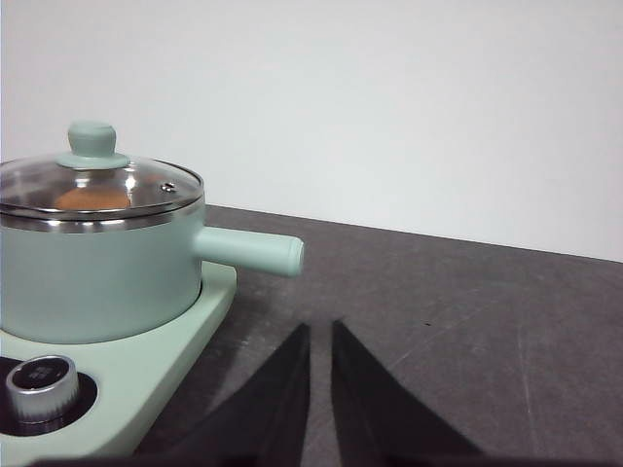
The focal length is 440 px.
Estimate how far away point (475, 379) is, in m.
0.389
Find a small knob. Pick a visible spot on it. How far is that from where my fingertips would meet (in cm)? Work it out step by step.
Where the fingertips would meet: at (322, 337), depth ≈ 12.3 cm
Small knob: at (42, 384), depth ≈ 23.0 cm
Forward = object depth - fingertip depth = 23.0 - 12.3 = 10.7 cm
Right of the fingertips ≈ -14.6 cm
Down from the fingertips ≈ 5.0 cm
Straight-line distance = √(forward² + right² + down²) = √(10.7² + (-14.6)² + 5.0²) = 18.8 cm
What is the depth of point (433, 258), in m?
0.644
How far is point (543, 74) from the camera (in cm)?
64.0
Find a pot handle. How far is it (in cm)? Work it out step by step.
Pixel: (271, 253)
Opposite edges: (194, 242), (302, 258)
Size in the image = √((302 - 194)² + (258 - 242)²) = 109 px
Real size ≈ 8.2 cm
Depth = focal length · real size / size in the image = 440 · 8.2 / 109 = 33.1 cm
